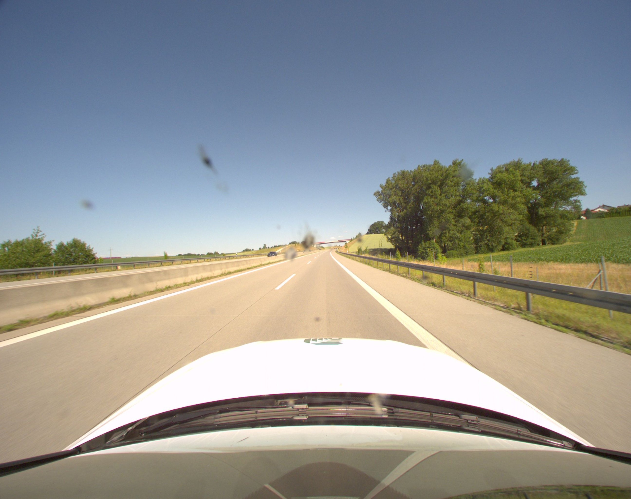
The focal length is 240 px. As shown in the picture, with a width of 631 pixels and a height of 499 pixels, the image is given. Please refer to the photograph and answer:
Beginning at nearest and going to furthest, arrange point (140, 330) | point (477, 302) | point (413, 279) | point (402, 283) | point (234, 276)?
point (140, 330) < point (477, 302) < point (402, 283) < point (413, 279) < point (234, 276)

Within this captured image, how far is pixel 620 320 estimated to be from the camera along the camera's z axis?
501 centimetres

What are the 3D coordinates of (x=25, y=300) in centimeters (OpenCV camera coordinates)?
(-656, 115, 525)

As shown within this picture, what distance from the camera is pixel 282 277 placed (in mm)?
13741

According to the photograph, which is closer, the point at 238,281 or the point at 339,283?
the point at 339,283

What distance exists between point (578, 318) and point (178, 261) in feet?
116

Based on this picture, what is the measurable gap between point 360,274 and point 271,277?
18.0 feet

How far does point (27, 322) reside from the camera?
508 cm

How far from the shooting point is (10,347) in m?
3.90

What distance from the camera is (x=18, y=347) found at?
153 inches

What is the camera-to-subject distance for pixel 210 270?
13889 mm

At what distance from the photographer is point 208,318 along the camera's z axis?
5.41m

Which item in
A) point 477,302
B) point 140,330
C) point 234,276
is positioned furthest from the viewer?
point 234,276

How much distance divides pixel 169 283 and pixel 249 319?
686cm

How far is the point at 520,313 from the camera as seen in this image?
5291 millimetres

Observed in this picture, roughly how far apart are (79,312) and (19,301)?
1064mm

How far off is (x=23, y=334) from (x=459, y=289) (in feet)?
39.0

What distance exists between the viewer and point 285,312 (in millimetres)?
5782

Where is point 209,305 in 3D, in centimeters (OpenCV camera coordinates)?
(-313, 161, 666)

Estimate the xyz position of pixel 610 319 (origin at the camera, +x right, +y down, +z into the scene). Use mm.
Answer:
(6398, 1548, 5205)

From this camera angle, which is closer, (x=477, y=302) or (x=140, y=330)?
(x=140, y=330)

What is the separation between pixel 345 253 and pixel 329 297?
4929cm
